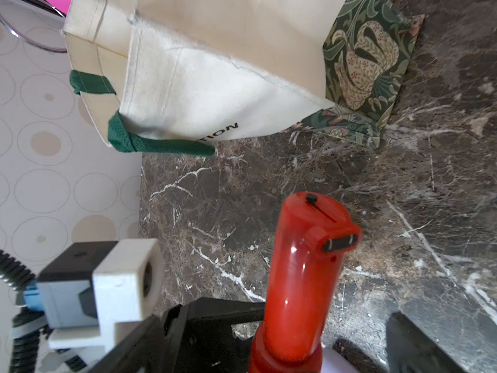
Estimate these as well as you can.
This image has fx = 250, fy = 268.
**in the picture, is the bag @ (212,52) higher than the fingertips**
yes

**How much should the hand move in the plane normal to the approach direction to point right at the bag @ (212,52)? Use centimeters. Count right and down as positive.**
(-3.7, -8.7)

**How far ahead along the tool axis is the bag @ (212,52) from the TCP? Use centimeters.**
9.8

